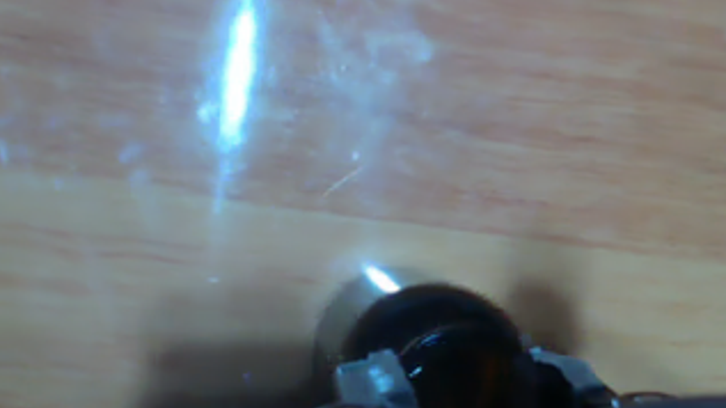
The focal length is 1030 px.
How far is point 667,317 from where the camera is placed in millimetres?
363

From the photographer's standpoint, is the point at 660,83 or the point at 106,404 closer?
the point at 106,404

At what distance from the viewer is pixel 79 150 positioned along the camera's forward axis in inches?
13.23

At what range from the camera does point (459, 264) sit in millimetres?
353

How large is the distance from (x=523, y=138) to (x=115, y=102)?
0.138 m

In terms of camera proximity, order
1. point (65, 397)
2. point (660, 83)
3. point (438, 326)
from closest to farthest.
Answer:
point (438, 326)
point (65, 397)
point (660, 83)

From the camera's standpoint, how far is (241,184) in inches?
13.51

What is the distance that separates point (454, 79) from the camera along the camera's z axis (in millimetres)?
352

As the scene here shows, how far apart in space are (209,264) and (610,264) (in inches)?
5.32

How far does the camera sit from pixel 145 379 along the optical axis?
340 millimetres

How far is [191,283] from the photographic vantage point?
34.2 cm

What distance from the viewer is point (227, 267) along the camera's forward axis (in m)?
0.343

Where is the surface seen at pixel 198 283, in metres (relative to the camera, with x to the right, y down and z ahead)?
(-0.055, 0.026, 0.342)

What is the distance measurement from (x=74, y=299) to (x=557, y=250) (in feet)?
0.532

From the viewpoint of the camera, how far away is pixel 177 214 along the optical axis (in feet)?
1.118

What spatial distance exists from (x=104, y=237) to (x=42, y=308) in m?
0.031

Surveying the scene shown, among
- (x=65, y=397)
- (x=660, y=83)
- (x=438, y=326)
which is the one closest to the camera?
(x=438, y=326)

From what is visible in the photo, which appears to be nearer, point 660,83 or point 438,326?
point 438,326

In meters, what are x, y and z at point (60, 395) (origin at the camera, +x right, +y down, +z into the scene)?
(-0.099, 0.063, 0.337)

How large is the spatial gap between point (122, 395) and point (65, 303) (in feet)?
0.116

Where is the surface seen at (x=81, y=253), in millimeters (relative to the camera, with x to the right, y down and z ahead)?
(-93, 16, 337)

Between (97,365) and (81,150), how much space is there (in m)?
0.071

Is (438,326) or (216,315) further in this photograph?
(216,315)
